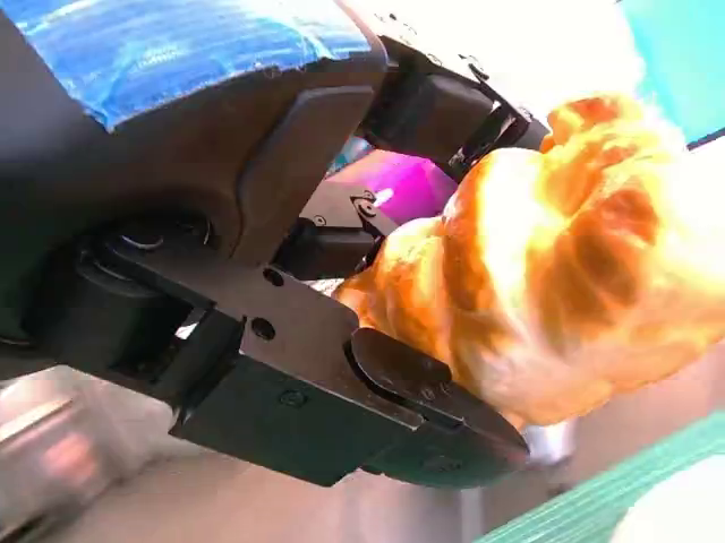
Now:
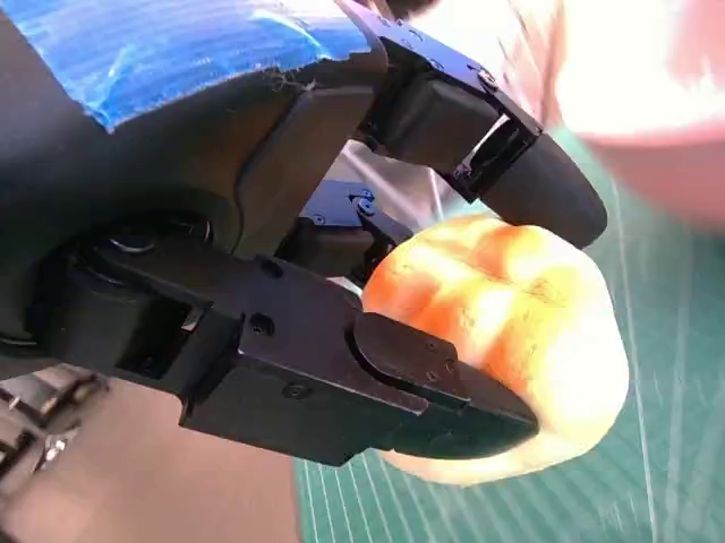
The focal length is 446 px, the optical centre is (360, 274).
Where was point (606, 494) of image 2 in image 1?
out of view
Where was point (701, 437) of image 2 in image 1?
out of view
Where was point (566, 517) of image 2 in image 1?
out of view
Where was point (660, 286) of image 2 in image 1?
out of view
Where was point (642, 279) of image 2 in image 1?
out of view
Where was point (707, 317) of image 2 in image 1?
out of view
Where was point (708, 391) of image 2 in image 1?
out of view
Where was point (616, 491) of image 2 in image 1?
out of view
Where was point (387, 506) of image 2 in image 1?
out of view
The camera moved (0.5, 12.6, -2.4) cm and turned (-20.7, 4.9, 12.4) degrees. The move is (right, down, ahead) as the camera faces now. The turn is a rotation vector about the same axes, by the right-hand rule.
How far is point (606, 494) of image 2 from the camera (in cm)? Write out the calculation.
Same point in image 1: out of view, so can't triangulate
Depth ≈ 16.9 cm
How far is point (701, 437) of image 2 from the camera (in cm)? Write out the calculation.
Same point in image 1: out of view, so can't triangulate
Depth ≈ 16.4 cm
